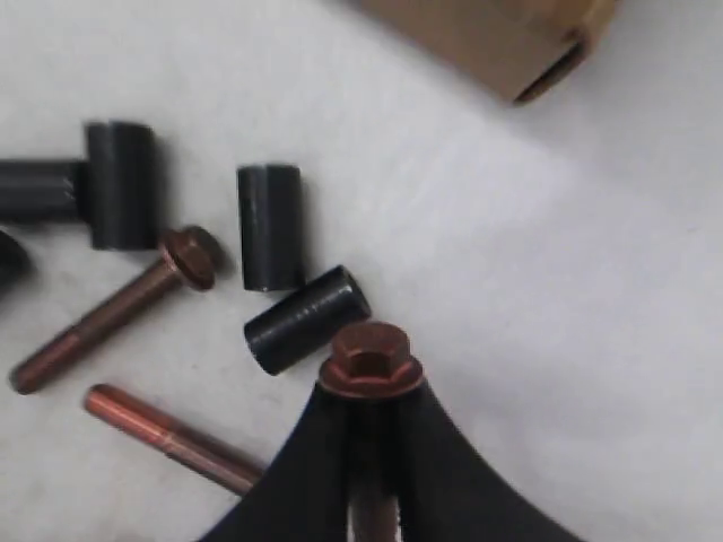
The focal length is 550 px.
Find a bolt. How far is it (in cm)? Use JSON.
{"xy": [372, 364], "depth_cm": 9.6}
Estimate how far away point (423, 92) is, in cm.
15.2
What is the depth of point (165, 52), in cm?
14.9
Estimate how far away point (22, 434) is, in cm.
16.5
